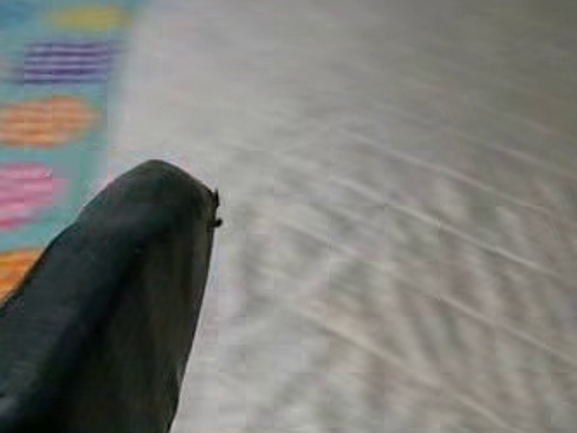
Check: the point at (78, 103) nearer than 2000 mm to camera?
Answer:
Yes
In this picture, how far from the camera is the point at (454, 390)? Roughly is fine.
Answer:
In this image, the depth of the point at (454, 390) is roughly 577 mm.
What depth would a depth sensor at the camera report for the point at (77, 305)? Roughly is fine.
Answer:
The distance from the camera to the point at (77, 305) is 66 mm.
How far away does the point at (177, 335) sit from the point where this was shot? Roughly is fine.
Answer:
The range from the camera to the point at (177, 335) is 90 mm.
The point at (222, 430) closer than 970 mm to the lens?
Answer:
Yes
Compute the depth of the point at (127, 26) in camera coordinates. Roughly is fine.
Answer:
The range from the camera to the point at (127, 26) is 1161 mm.
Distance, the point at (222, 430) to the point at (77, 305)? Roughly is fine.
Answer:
Going straight from the point at (222, 430) to the point at (77, 305) covers 519 mm.
